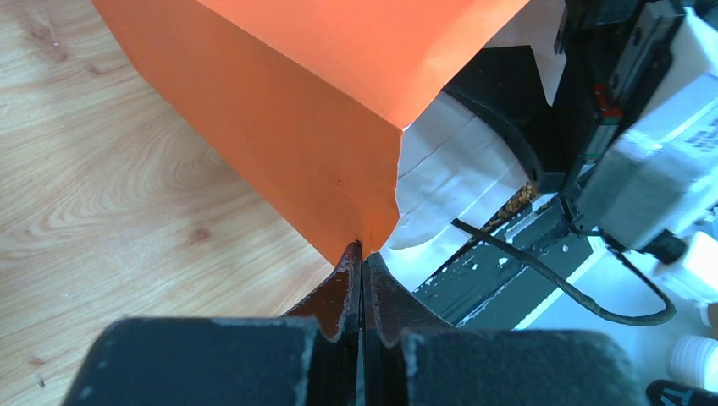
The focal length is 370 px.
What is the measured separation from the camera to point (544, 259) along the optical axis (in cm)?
46.2

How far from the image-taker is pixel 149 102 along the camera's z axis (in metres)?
0.28

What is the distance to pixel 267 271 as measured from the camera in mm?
317

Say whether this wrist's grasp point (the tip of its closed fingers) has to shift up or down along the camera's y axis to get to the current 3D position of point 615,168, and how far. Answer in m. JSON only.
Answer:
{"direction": "up", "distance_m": 0.029}

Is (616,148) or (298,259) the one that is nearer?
(616,148)

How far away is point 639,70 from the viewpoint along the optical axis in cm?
13.4

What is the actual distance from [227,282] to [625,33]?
0.982 ft

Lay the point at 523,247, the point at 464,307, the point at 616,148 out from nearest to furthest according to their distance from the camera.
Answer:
the point at 616,148 < the point at 464,307 < the point at 523,247

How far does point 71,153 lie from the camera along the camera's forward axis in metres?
0.26

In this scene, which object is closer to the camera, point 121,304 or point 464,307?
point 121,304

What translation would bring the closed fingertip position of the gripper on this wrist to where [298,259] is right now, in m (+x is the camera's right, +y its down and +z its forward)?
(-0.059, 0.030, 0.180)

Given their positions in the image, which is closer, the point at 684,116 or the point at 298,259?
the point at 684,116

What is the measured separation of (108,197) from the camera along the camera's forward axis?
0.877 ft

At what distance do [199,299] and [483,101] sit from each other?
25.6cm

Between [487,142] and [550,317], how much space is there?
349 mm

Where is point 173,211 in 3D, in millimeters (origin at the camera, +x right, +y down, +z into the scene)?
(-151, 4, 286)

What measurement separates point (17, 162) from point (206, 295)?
0.16m

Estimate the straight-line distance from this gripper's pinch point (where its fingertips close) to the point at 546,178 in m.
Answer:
0.11

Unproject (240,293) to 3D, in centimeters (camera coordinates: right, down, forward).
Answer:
(-10.5, 7.4, 30.7)

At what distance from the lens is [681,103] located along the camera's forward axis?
110mm

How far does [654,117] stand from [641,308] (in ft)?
1.91

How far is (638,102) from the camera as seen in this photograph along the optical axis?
143 mm

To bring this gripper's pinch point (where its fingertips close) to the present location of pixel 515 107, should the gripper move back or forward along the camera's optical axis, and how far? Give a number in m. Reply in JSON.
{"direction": "forward", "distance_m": 0.057}

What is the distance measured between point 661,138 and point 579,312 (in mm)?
468

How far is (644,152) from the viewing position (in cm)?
10.3

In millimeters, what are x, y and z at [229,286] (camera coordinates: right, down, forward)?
(-114, 66, 303)

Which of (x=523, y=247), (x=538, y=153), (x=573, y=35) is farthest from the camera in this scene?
(x=523, y=247)
